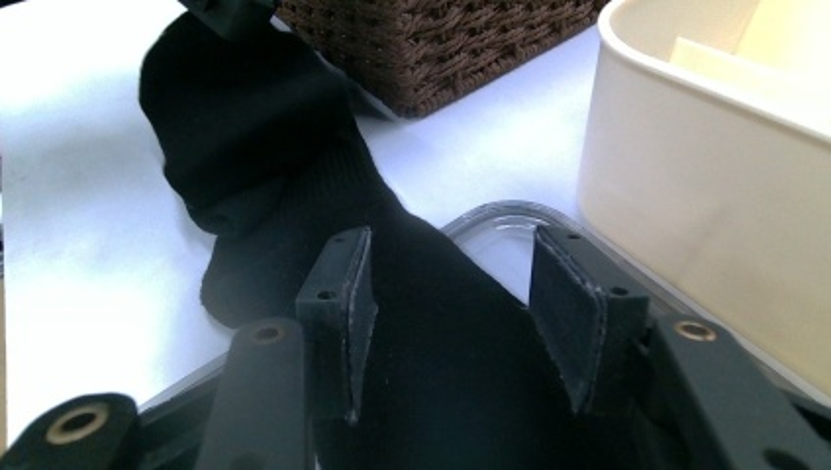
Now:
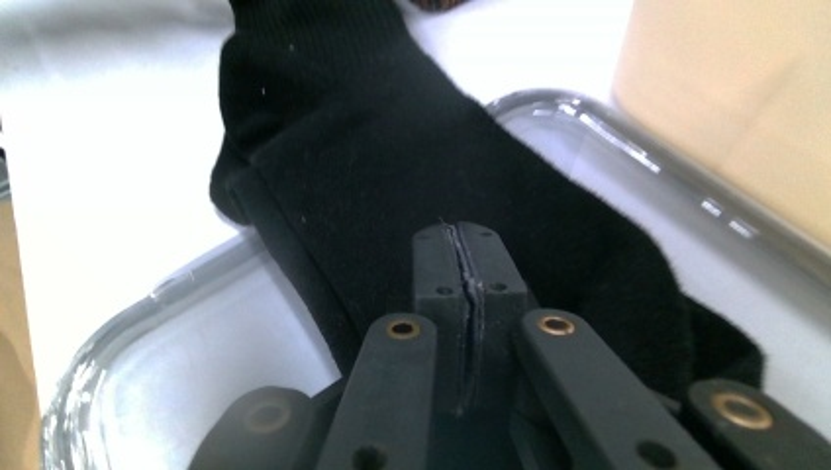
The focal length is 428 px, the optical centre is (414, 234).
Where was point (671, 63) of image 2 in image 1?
[623, 192]
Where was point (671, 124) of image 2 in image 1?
[630, 241]
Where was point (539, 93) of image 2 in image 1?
[509, 204]
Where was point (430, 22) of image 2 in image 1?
[409, 127]
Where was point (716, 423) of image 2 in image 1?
on the gripper
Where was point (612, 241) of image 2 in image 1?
hidden
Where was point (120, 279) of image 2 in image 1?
hidden
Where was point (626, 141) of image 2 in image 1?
hidden
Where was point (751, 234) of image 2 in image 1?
hidden
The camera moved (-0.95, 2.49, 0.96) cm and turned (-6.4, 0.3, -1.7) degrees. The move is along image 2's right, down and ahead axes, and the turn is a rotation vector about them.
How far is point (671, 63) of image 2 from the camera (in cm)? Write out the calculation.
Match in image 1: (623, 192)
Lens distortion: small
Corrected for the turn = (623, 192) rotated by (6.4, -0.3, 1.7) degrees = (626, 150)
Shift in y = 150 - 63 = 87 px
Pixels from centre = 150 - 234 = -84 px
Depth = (focal length * move down - pixels from centre * move ahead) / shift = (428 * 2.49 - (-84) * 0.96) / 87 = (1065.72 - (-80.64)) / 87 = 1146.36 / 87 = 13.2 cm
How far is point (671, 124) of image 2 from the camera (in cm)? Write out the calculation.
Match in image 1: (630, 241)
Lens distortion: small
Corrected for the turn = (630, 241) rotated by (6.4, -0.3, 1.7) degrees = (628, 200)
Shift in y = 200 - 124 = 76 px
Pixels from centre = 200 - 234 = -34 px
Depth = (focal length * move down - pixels from centre * move ahead) / shift = (428 * 2.49 - (-34) * 0.96) / 76 = (1065.72 - (-32.64)) / 76 = 1098.36 / 76 = 14.5 cm
